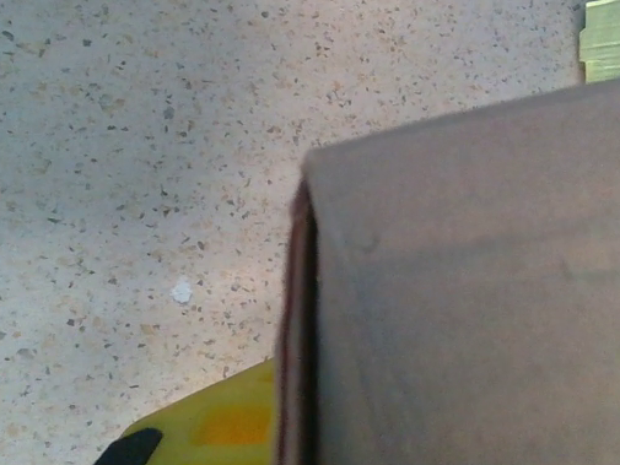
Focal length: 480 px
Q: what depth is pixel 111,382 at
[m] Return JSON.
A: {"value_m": 0.181}
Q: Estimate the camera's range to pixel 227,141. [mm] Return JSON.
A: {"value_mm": 199}
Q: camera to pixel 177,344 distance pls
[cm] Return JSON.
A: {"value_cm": 19.0}
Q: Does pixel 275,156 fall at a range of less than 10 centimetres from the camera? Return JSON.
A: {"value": false}
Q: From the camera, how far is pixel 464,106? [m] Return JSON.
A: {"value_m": 0.247}
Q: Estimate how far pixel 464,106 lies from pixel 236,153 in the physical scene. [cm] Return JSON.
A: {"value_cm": 12.6}
